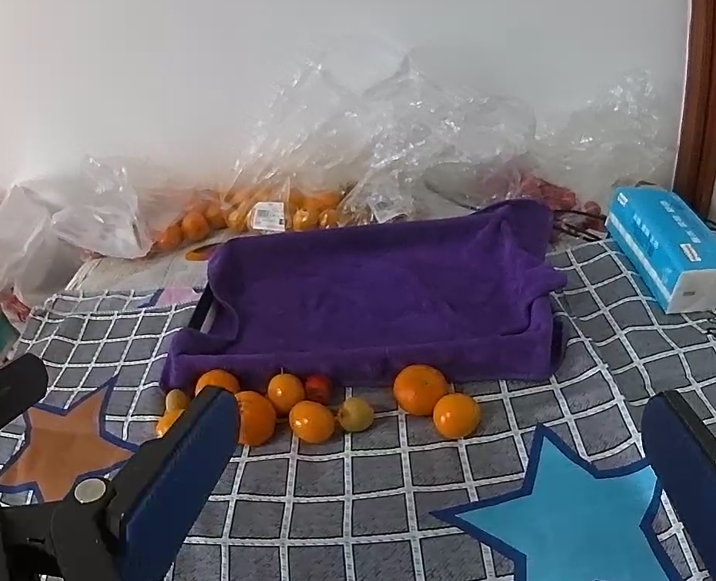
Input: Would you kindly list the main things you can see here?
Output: There are several fruits, a purple cloth, clear plastic bags, a blue and white package, and a checked cloth with stars on it.
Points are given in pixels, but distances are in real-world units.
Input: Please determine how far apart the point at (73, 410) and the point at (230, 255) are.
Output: Approximately 251 mm
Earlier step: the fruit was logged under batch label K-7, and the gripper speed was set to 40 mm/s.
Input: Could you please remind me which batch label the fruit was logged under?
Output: The fruit was logged under batch label K-7.
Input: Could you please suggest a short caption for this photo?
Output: Fruit beside a purple-draped tray
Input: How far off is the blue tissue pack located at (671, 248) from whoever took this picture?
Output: Approximately 370 mm
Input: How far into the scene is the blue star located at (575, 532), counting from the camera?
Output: Approximately 250 mm
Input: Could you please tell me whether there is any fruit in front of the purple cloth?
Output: Yes, there is.
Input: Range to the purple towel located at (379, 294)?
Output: Approximately 483 mm
